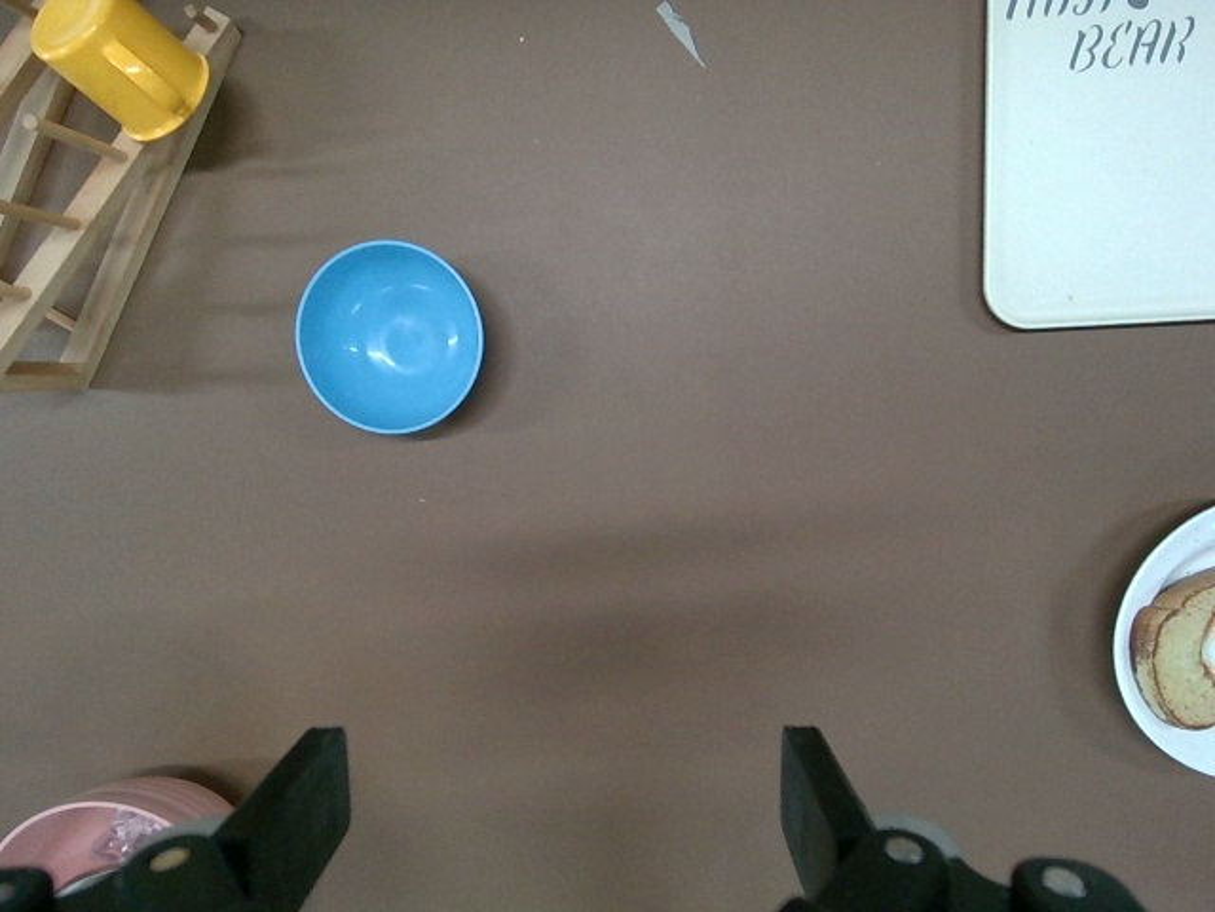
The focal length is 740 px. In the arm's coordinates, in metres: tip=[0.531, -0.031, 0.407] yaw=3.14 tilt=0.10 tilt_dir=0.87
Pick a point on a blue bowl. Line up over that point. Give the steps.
Blue bowl: pixel (392, 337)
Where the gripper would land: (634, 457)
Error right in the image ≈ -0.180 m
Error up in the image ≈ 0.097 m
Image right, in the arm's axes = (cos(yaw), sin(yaw)) = (cos(3.14), sin(3.14)) = (-1.000, 0.002)
Image up, in the arm's axes = (-sin(yaw), cos(yaw)) = (-0.002, -1.000)
Move = error right × image right + error up × image up = -0.180 × (-1.000, 0.002) + 0.097 × (-0.002, -1.000) = (0.180, -0.097) m
Goal = tip + move = (0.531, -0.031) + (0.180, -0.097) = (0.711, -0.128) m
Distance to move = √(0.180² + (-0.097)²) = 0.204 m
Lined up before the move (within 0.02 m)? 0.204 ≥ 0.02, so no
